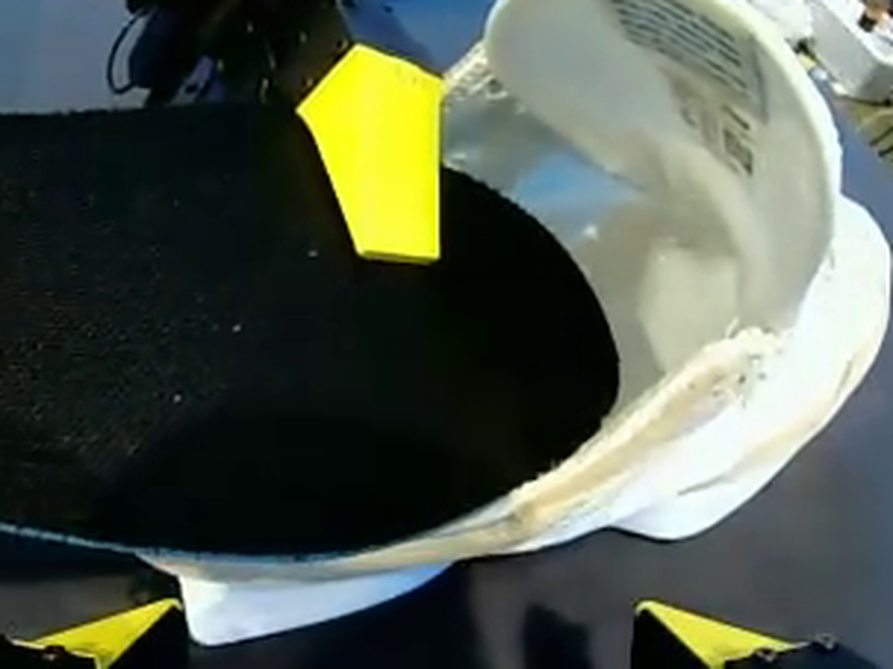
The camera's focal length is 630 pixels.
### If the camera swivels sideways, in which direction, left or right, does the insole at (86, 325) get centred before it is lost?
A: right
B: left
B

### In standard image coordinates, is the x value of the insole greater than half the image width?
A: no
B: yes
A

